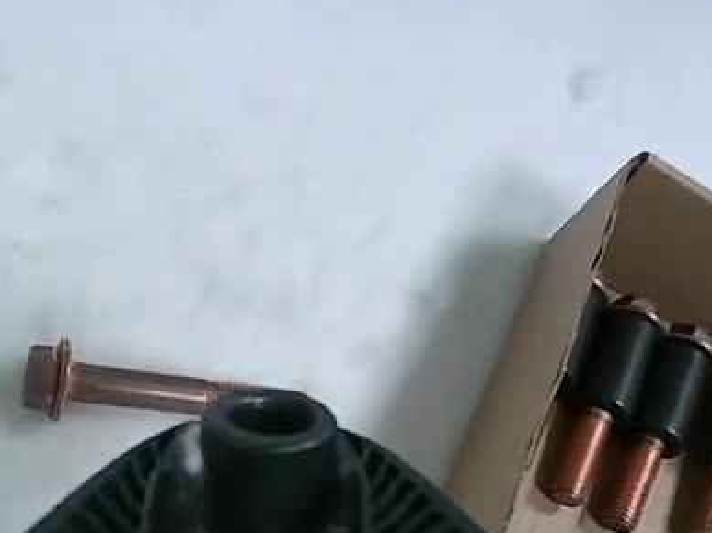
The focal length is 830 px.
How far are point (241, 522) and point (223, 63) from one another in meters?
0.204

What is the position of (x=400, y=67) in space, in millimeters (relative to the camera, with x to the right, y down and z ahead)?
(16, -75, 323)

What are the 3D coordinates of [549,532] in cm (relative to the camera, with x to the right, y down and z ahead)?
(5.8, 7.9, 24.7)

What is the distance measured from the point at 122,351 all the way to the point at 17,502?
0.048 meters

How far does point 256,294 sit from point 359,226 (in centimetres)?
4.7

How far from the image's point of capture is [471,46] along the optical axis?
34.5 centimetres

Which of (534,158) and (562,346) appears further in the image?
(534,158)

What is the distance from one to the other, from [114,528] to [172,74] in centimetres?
20.3

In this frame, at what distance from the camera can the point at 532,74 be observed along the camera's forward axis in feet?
1.144

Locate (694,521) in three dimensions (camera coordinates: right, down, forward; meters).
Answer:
(0.105, 0.079, 0.260)

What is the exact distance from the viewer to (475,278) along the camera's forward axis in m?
0.282

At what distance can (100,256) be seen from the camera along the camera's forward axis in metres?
0.235

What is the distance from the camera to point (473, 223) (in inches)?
11.58

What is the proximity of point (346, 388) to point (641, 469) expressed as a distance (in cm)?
9.5

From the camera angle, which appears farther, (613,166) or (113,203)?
(613,166)

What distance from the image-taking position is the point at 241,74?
0.292 metres

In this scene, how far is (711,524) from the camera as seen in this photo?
25.8cm

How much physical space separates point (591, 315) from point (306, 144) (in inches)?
4.43

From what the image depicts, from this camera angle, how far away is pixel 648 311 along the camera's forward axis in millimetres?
281

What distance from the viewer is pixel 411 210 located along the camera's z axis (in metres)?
0.287
